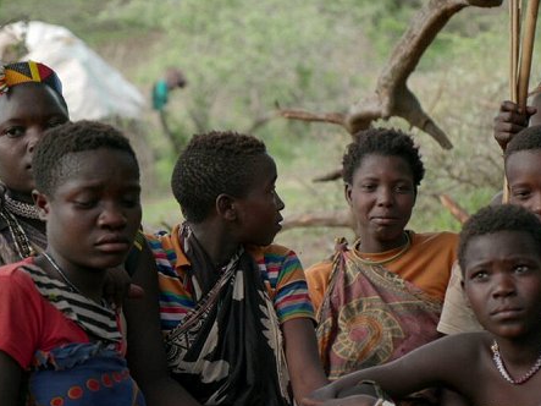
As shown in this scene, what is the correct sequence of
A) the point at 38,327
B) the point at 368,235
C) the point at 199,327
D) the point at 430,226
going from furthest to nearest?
the point at 430,226 > the point at 368,235 > the point at 199,327 > the point at 38,327

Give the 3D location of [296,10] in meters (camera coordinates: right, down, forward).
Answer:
(0.37, -2.79, 16.68)

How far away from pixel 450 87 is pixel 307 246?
2.00 m

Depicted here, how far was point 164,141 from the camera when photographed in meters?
17.9

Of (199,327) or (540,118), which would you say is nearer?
(199,327)

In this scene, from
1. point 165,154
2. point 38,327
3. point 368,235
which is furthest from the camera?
point 165,154

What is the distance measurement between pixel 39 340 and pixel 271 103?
14.2 m

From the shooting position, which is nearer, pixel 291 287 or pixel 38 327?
pixel 38 327

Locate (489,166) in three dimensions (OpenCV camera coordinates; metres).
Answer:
(1.67, -0.28, 8.71)

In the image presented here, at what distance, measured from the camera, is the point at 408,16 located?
16.8m

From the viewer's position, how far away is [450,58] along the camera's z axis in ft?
41.9

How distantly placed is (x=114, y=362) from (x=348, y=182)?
153cm

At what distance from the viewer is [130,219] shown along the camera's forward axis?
2.99 m

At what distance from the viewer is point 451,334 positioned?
12.0 feet

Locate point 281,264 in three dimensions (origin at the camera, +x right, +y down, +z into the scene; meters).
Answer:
(0.03, 0.19, 3.58)

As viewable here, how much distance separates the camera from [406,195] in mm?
4089

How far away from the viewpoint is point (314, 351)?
11.4 feet

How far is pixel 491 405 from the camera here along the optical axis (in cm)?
329

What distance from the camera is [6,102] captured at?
11.6 ft

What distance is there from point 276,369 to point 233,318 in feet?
0.66

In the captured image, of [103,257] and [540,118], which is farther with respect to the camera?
[540,118]

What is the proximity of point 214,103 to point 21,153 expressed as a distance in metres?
14.7

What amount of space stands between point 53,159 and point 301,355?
970 mm
